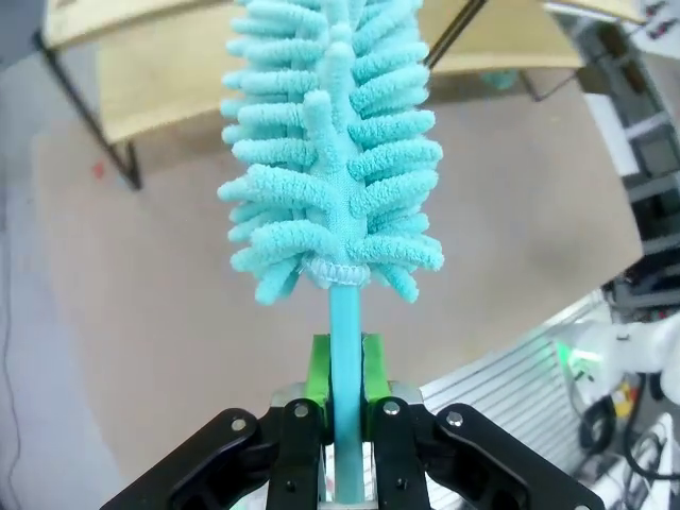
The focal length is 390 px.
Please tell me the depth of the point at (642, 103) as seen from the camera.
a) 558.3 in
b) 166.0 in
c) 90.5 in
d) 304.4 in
c) 90.5 in
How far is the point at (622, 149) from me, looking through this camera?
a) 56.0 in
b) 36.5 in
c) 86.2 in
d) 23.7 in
a) 56.0 in
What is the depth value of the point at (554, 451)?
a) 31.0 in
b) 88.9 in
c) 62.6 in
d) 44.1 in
a) 31.0 in
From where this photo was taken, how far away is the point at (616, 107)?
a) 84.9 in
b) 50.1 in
a) 84.9 in
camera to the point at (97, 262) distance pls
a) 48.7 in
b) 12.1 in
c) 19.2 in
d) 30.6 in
c) 19.2 in
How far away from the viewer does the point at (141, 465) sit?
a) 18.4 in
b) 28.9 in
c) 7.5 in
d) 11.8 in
a) 18.4 in
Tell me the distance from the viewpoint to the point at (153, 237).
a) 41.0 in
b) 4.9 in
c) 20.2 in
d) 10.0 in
c) 20.2 in
